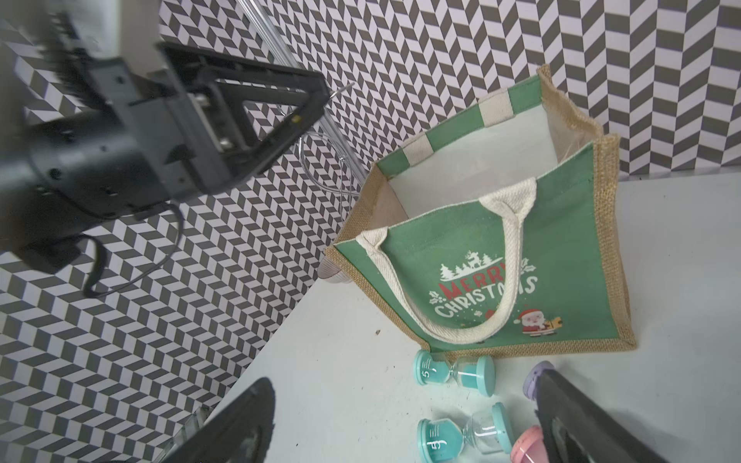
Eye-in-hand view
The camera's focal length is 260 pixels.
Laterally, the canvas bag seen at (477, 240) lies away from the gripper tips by 3in to the right.
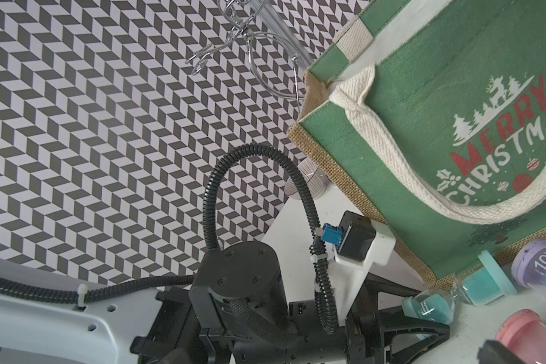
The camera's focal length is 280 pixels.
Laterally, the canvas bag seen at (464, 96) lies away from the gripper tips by 4in to the right.
